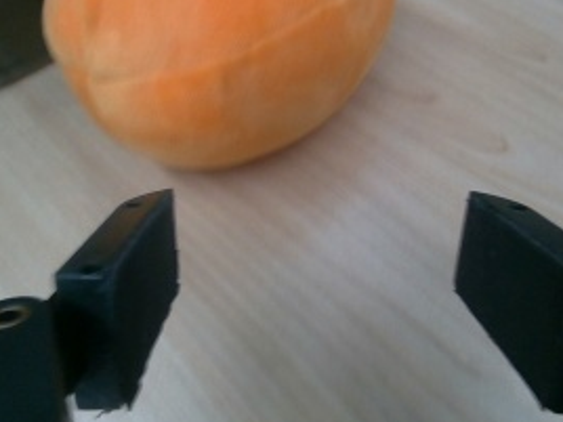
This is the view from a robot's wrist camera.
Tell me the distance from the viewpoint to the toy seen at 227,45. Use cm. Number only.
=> 14.7
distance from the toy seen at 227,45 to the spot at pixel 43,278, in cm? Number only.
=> 12.7
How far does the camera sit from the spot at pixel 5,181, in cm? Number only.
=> 21.7
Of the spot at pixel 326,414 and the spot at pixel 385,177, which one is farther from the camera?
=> spot at pixel 385,177
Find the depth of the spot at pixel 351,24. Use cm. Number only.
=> 16.1
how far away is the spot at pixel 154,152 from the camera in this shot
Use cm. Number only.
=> 17.9
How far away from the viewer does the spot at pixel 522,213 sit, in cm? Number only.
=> 9.0
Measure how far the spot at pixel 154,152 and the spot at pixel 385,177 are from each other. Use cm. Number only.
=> 10.2
